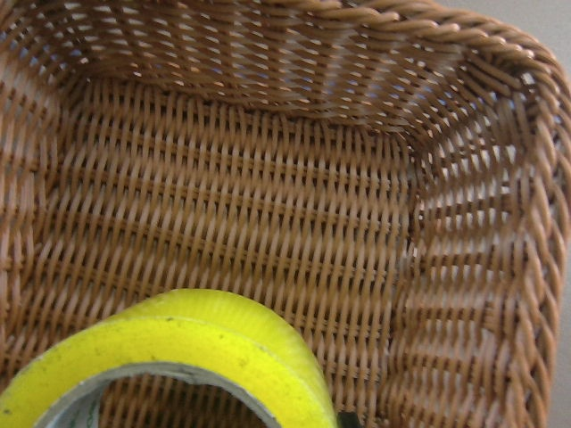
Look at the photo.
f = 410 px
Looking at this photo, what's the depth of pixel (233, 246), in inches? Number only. 7.9
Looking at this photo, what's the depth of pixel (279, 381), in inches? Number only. 4.3
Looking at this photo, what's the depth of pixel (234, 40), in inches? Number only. 6.9
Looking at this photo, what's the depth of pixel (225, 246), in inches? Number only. 7.9
